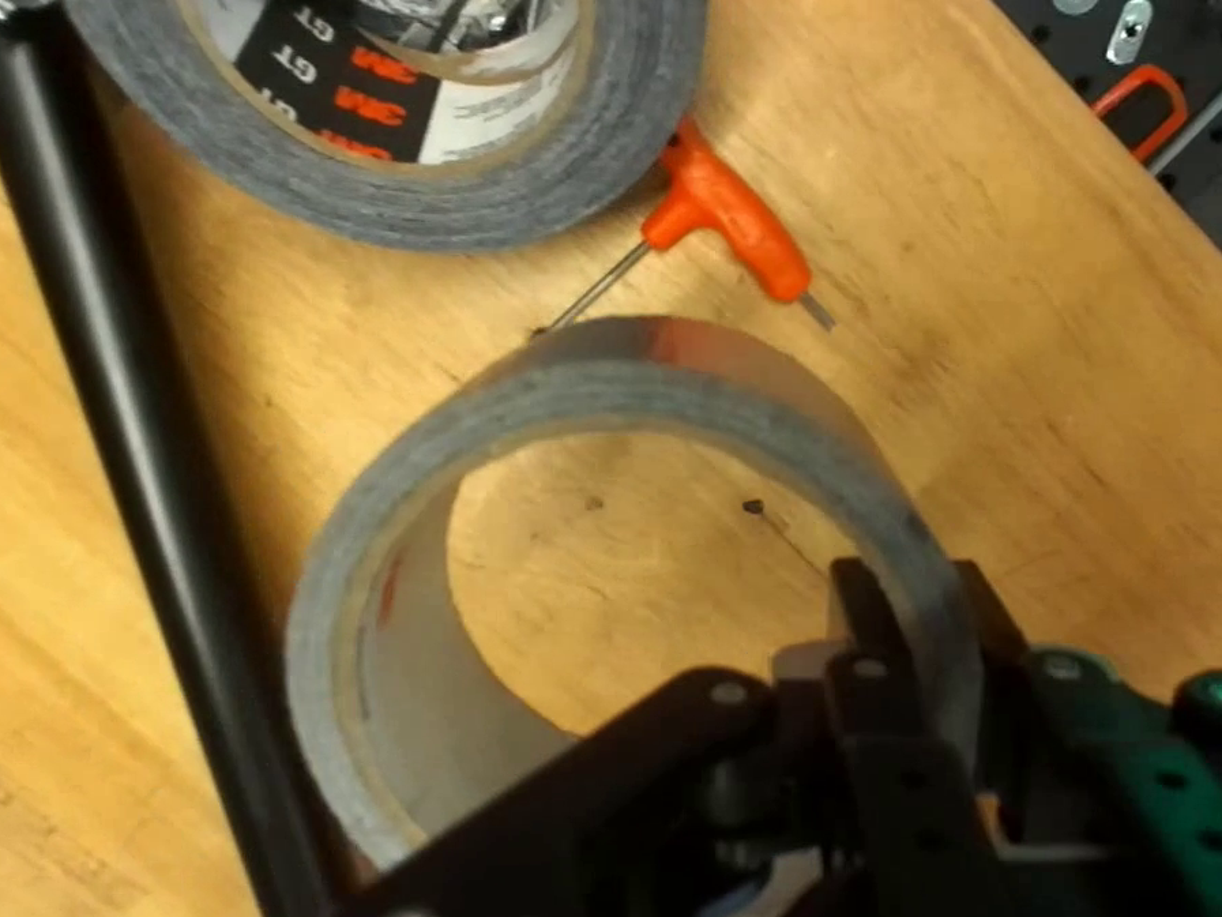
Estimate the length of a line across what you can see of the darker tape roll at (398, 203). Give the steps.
Actual size ≈ 11.5 cm
Edges: (158, 126), (676, 126)
Apparent size = 676 - 158 = 518 px
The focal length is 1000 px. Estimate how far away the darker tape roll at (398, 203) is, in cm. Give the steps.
Depth = focal length × actual size / apparent size = 1000 × 11.5 / 518 = 22.2 cm
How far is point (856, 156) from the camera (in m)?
0.274
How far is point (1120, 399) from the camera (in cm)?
28.4
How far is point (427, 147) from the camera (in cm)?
23.5
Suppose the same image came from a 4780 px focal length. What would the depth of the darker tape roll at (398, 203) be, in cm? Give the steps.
Depth = focal length × actual size / apparent size = 4780 × 11.5 / 518 = 106.1 cm
